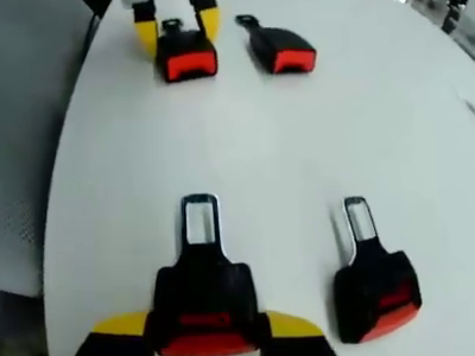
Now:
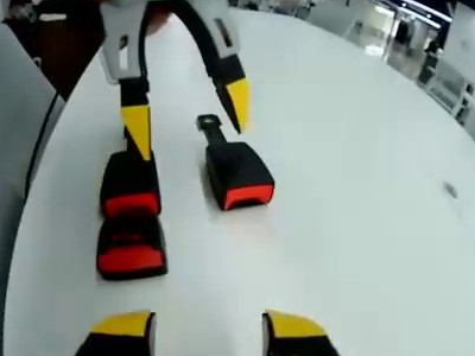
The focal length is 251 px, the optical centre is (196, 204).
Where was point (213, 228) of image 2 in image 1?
[264, 86]
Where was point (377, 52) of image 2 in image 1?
[398, 0]
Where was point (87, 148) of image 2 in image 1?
[132, 42]
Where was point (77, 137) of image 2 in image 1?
[120, 36]
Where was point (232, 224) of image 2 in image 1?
[280, 86]
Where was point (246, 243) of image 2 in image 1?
[297, 99]
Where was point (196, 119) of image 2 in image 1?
[235, 18]
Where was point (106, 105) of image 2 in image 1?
hidden
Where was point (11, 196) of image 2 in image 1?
[55, 89]
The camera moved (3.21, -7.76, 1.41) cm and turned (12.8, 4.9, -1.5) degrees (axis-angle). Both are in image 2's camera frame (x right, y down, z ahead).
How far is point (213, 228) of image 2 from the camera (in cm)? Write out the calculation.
Same point in image 1: (264, 86)
Lens distortion: too large to triangulate
Depth by eye ~ 21.3 cm
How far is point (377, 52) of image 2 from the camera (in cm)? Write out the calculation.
Same point in image 1: (398, 0)
Lens distortion: too large to triangulate
Depth by eye ~ 328.6 cm
